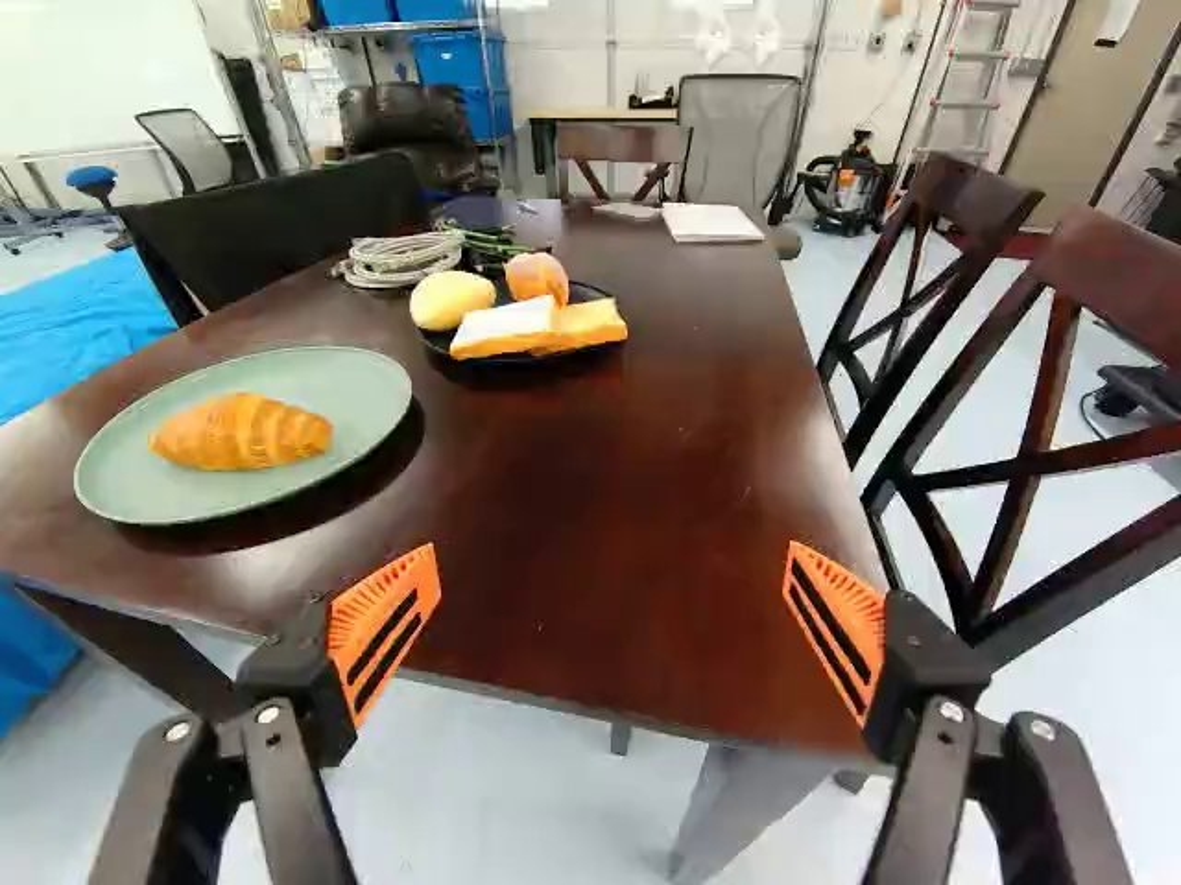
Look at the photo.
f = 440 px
* **3D distance between the dark plate at (491, 365) and the golden croissant:** 22 cm
* **depth at the golden croissant:** 33 cm
* **true width of the golden croissant:** 6 cm
* **real distance the dark wooden table to the round pale green plate at (375, 377):** 24 cm
* **far object the round pale green plate at (375, 377) vs the dark wooden table:** The round pale green plate
* **the golden croissant span:** 14 cm
